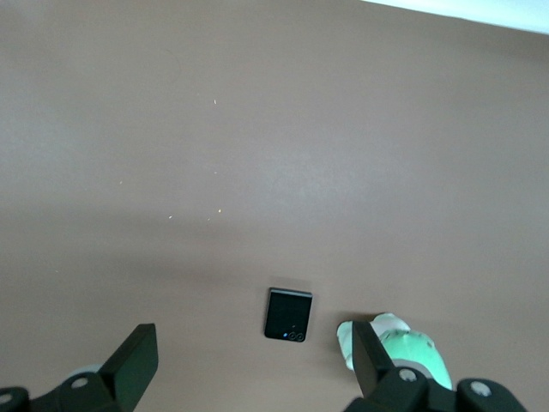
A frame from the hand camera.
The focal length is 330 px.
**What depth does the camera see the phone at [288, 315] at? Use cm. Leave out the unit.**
55.6

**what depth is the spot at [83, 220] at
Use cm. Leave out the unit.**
53.9

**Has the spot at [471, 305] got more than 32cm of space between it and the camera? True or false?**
true

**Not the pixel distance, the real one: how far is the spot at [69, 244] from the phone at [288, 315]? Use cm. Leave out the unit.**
37.9

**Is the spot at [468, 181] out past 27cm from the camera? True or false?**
true

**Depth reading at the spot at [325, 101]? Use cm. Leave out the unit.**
55.0

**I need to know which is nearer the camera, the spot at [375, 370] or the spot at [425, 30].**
spot at [375, 370]

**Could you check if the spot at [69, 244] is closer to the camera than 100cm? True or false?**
true

